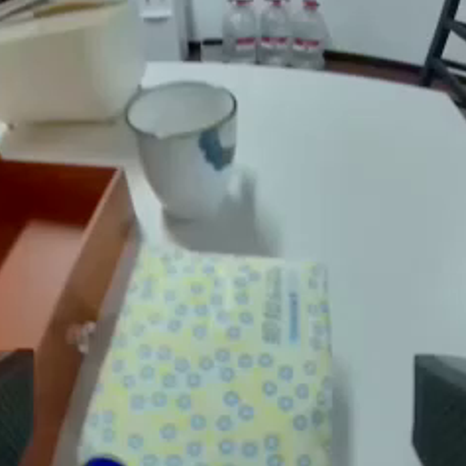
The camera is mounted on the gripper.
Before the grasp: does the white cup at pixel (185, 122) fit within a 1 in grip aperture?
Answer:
no
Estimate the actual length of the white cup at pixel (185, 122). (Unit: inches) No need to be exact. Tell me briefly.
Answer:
Around 4 in long.
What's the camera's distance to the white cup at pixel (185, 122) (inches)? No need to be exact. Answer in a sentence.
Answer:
I'd say 10 in.
